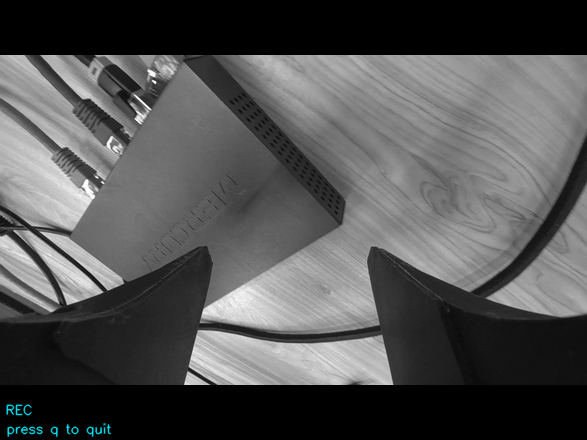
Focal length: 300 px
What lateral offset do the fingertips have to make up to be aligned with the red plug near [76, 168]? 12.8 cm left
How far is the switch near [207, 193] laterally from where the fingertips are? 4.2 cm left
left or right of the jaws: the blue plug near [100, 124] Left
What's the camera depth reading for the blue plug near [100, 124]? 15.4 cm
